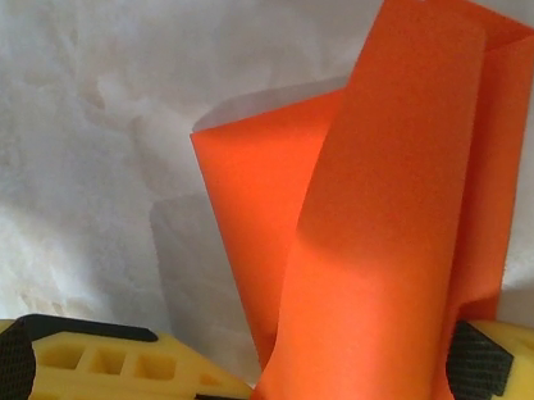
In the tool frame, the lifted paper at [395, 226] is offset from the fingertips by 22 millimetres right, 31 millimetres up and 7 millimetres back.
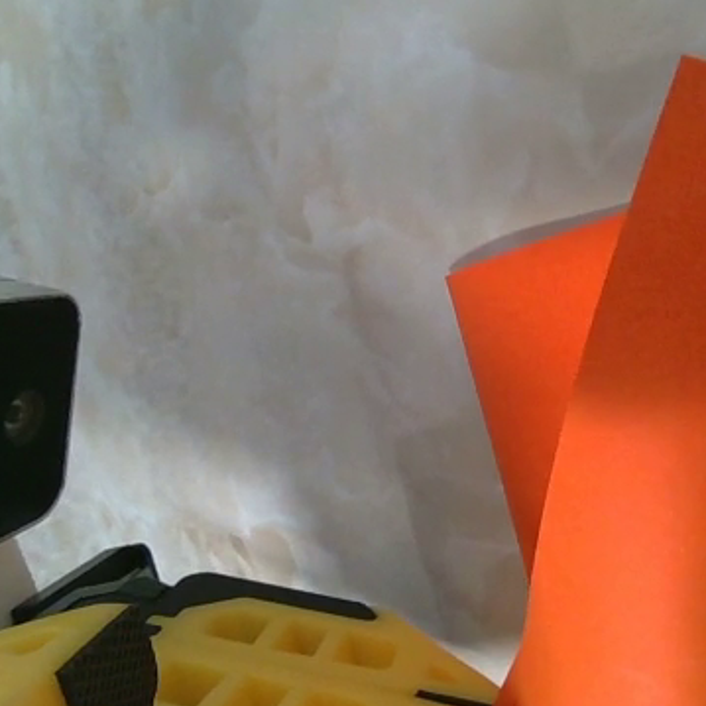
In the tool frame, the paper at [697, 461] is offset from the fingertips by 26 millimetres right, 24 millimetres up and 4 millimetres forward.
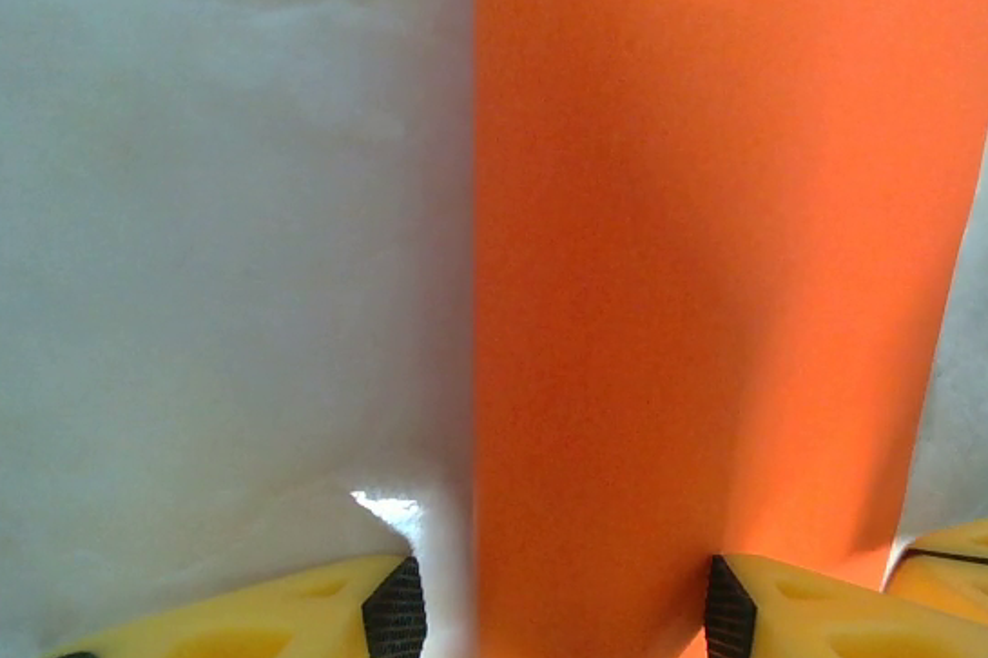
In the tool frame, the orange paper at [713, 247] is offset from the fingertips by 20 millimetres right, 40 millimetres up and 19 millimetres forward.
